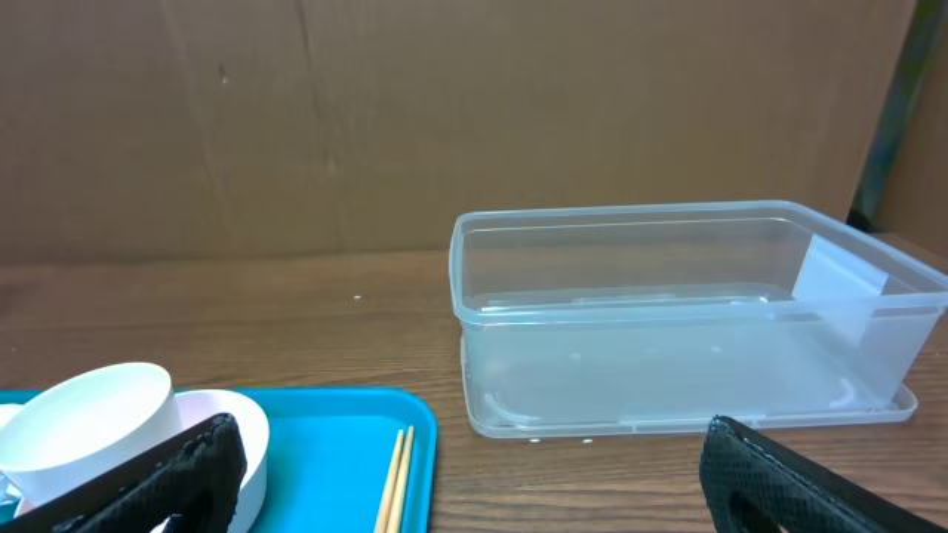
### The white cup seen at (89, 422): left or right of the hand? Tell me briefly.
The answer is left.

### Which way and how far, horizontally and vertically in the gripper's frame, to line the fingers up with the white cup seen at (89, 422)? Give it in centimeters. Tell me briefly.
Shift 19.2 centimetres to the left and 10.1 centimetres down.

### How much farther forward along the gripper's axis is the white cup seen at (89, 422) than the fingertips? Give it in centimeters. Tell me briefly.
Close to 11.2 centimetres.

